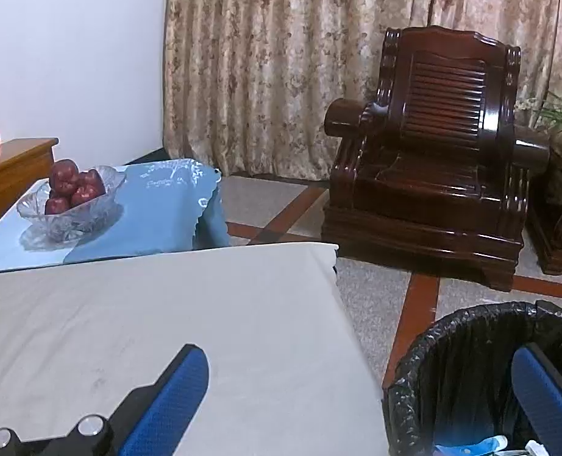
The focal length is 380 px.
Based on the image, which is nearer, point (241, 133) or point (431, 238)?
point (431, 238)

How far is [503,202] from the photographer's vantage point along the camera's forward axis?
1.172 meters

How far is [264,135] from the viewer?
2.383 metres

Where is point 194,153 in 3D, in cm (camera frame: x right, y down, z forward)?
(-63.1, -52.4, 259.8)

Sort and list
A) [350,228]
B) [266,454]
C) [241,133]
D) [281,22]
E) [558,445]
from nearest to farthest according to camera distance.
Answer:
[558,445] < [266,454] < [350,228] < [281,22] < [241,133]

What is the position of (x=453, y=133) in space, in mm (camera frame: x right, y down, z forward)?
(822, -479, 1657)

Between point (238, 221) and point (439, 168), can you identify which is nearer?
point (439, 168)

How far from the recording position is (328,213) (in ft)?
4.884

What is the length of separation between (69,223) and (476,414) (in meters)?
0.806

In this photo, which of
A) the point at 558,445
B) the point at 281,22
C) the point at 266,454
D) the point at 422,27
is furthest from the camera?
the point at 281,22

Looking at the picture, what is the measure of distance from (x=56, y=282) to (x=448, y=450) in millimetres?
701

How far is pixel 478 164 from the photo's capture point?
1.620 m

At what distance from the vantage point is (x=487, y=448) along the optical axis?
45.1 cm

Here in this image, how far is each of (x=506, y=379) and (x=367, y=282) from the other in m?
0.943

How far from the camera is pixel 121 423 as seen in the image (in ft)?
0.242

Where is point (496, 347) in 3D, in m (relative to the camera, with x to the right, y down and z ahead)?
(0.283, 0.161, 0.424)

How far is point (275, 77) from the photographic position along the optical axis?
220.5 cm

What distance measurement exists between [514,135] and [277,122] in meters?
1.515

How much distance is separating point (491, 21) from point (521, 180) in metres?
1.026

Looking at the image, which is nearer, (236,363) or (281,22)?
(236,363)

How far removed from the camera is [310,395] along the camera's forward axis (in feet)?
1.225

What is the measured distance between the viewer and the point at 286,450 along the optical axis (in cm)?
31.2

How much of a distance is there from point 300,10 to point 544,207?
1.752 m
